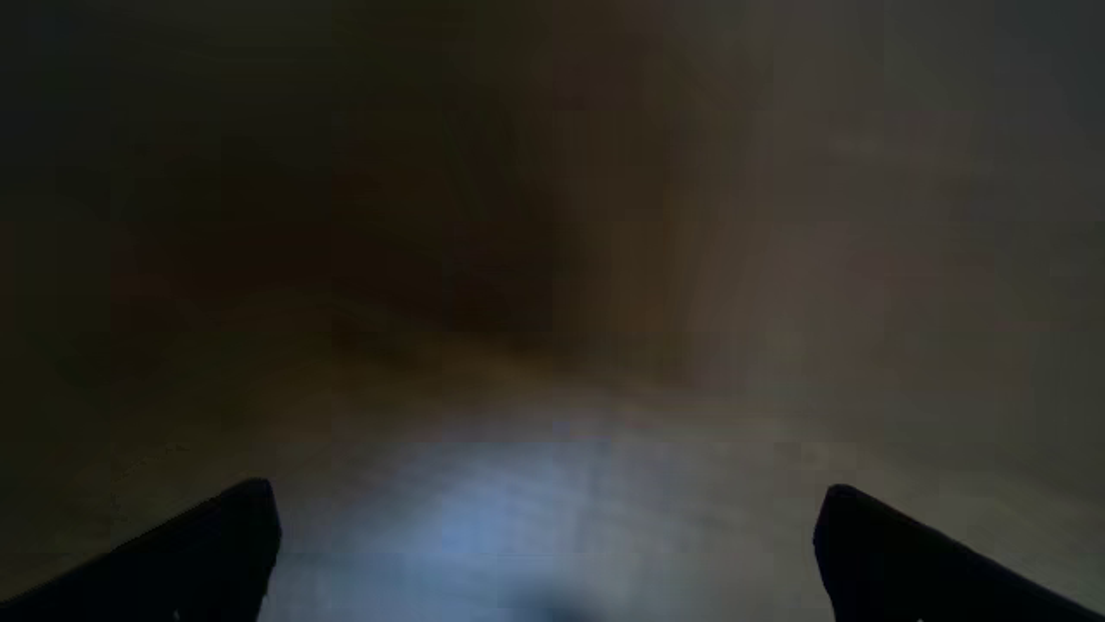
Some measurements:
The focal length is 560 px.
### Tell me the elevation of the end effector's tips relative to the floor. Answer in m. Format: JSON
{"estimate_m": 0.09}

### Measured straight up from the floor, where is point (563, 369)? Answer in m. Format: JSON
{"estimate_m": 0.00}

